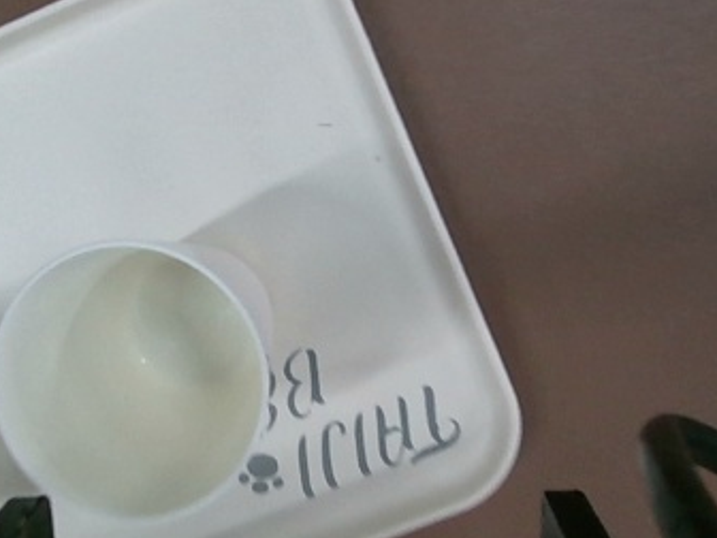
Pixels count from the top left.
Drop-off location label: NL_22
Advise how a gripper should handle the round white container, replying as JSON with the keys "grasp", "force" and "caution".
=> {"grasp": "hold it by opposite sides or pinch its rim", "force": "gentle", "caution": "keep it upright in case there is liquid inside, and avoid squeezing the wall out of shape"}
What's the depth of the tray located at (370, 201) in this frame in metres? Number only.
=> 0.297
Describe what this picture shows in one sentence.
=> A white cup stands on a white tray with grey lettering and a paw print, on a plain brown surface, with dark parts of what is probably the gripper at the bottom edge.
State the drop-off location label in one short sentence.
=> The drop-off location label is NL_22.
